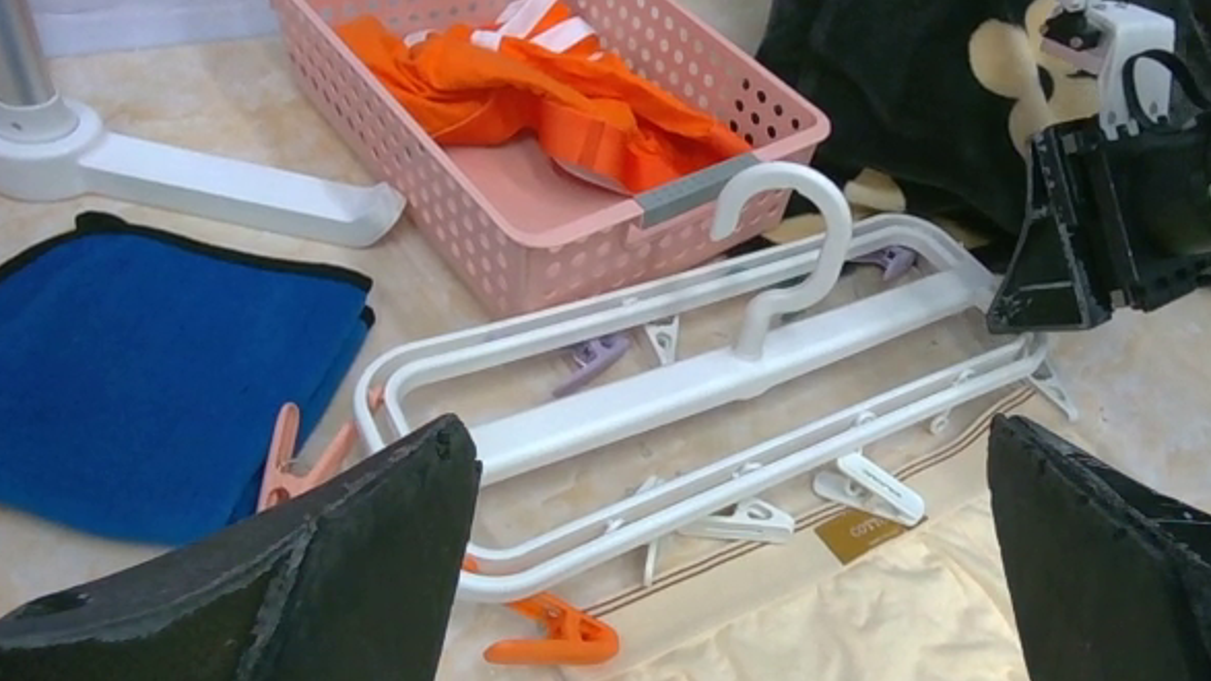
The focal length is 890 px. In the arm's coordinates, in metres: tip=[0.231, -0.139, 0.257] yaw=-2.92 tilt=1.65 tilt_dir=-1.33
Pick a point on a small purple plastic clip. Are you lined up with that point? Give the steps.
Small purple plastic clip: at (597, 353)
Going straight down, the gripper lands: below the picture
Offset right in the picture: about -0.024 m
Offset up in the picture: about 0.216 m
Picture right, in the arm's axes = (cos(yaw), sin(yaw)) = (cos(-2.92), sin(-2.92)) = (-0.976, -0.220)
Picture up, in the arm's axes = (-sin(yaw), cos(yaw)) = (0.220, -0.976)
Move = offset right * picture right + offset up * picture up = -0.024 * (-0.976, -0.220) + 0.216 * (0.220, -0.976) = (0.071, -0.206) m
Target = tip + move = (0.231, -0.139) + (0.071, -0.206) = (0.302, -0.345) m
Length of the move = sqrt(0.071^2 + (-0.206)^2) = 0.218 m
Lined up (within 0.02 m)? 0.218 >= 0.02, so no
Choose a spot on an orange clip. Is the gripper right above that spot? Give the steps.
Orange clip: at (578, 642)
Going straight down, the gripper lands: below the picture
Offset right in the picture: about -0.015 m
Offset up in the picture: about 0.064 m
Picture right, in the arm's axes = (cos(yaw), sin(yaw)) = (cos(-2.92), sin(-2.92)) = (-0.976, -0.220)
Picture up, in the arm's axes = (-sin(yaw), cos(yaw)) = (0.220, -0.976)
Move = offset right * picture right + offset up * picture up = -0.015 * (-0.976, -0.220) + 0.064 * (0.220, -0.976) = (0.029, -0.059) m
Target = tip + move = (0.231, -0.139) + (0.029, -0.059) = (0.260, -0.198) m
Length of the move = sqrt(0.029^2 + (-0.059)^2) = 0.066 m
Lined up (within 0.02 m)? 0.066 >= 0.02, so no
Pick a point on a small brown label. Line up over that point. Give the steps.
Small brown label: at (859, 529)
Going straight down, the gripper lands: below the picture
Offset right in the picture: about 0.111 m
Offset up in the picture: about 0.140 m
Picture right, in the arm's axes = (cos(yaw), sin(yaw)) = (cos(-2.92), sin(-2.92)) = (-0.976, -0.220)
Picture up, in the arm's axes = (-sin(yaw), cos(yaw)) = (0.220, -0.976)
Move = offset right * picture right + offset up * picture up = 0.111 * (-0.976, -0.220) + 0.140 * (0.220, -0.976) = (-0.078, -0.161) m
Target = tip + move = (0.231, -0.139) + (-0.078, -0.161) = (0.153, -0.300) m
Length of the move = sqrt((-0.078)^2 + (-0.161)^2) = 0.179 m
Lined up before the move (within 0.02 m)? 0.179 >= 0.02, so no
